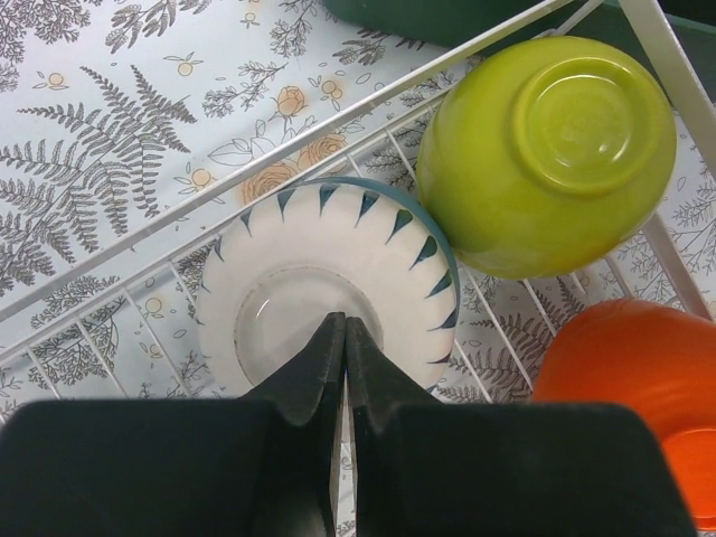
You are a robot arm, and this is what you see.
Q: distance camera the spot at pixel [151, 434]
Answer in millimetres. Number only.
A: 32
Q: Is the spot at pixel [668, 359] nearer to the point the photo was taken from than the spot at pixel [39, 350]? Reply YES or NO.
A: YES.
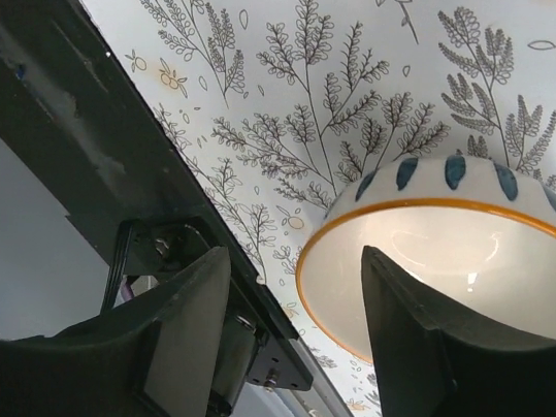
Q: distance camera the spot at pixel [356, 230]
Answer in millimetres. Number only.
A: 196
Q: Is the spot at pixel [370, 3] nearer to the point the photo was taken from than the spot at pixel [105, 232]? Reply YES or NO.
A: YES.
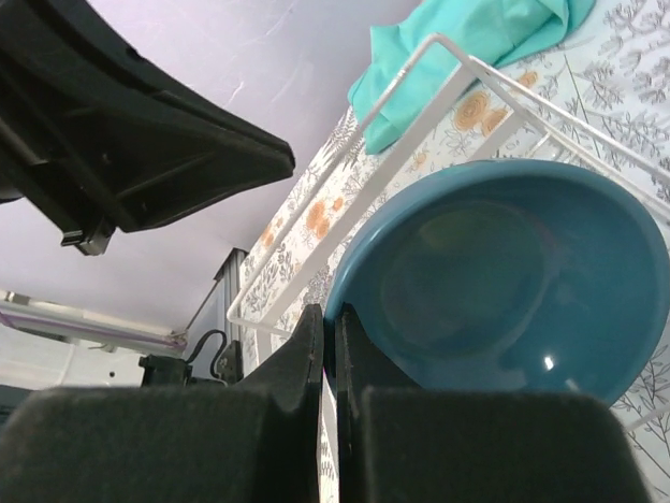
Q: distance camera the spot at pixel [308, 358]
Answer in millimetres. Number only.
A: 93
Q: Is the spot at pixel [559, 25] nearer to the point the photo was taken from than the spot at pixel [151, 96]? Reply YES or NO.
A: NO.
